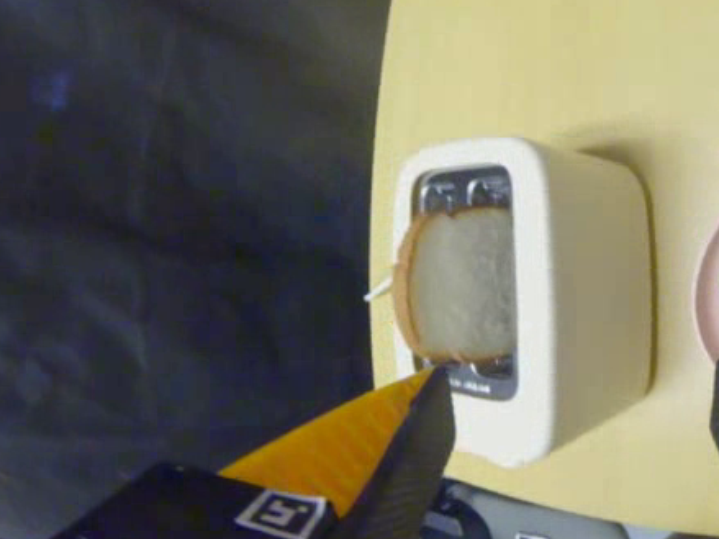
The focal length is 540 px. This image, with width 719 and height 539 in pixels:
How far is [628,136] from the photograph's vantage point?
37.6 cm

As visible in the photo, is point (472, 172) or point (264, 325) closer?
point (472, 172)

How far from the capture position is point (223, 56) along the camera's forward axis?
2.198 feet

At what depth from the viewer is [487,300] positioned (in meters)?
0.299

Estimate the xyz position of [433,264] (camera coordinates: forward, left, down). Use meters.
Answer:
(0.285, -0.039, -0.003)

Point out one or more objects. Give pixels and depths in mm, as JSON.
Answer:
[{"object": "yellow table", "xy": [595, 51], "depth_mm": 392}, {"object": "cream toaster", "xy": [583, 282], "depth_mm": 293}]

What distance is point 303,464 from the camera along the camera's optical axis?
116mm

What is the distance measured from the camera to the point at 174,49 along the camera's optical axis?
634 mm

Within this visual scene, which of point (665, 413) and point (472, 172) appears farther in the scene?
point (665, 413)

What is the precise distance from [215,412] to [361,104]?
59.2cm

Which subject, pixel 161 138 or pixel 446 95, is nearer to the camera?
pixel 446 95

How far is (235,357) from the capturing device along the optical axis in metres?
0.818

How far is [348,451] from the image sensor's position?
11.9 centimetres

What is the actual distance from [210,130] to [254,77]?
10.1cm

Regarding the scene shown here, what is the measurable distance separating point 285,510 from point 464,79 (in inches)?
20.05

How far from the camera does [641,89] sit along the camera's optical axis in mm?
363

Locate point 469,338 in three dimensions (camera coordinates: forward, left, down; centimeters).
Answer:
(29.5, -5.9, 4.4)

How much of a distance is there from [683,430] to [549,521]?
0.576 metres
